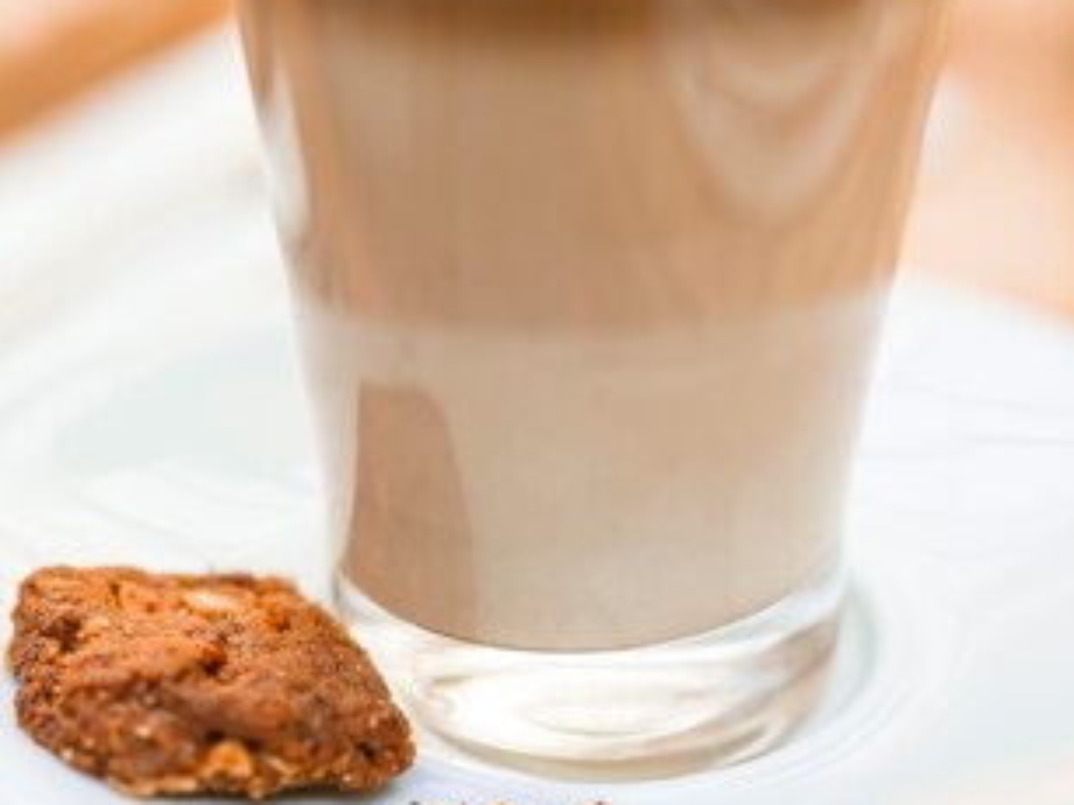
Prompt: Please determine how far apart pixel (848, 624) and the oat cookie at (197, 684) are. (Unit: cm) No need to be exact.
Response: 8 centimetres

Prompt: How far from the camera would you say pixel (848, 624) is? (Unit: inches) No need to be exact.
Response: 16 inches

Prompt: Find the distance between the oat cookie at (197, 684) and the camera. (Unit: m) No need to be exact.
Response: 0.38 metres

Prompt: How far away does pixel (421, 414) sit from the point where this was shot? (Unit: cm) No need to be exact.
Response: 40 centimetres

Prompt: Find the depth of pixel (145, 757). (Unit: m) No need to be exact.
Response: 0.38 metres

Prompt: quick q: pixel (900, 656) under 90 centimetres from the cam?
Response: yep

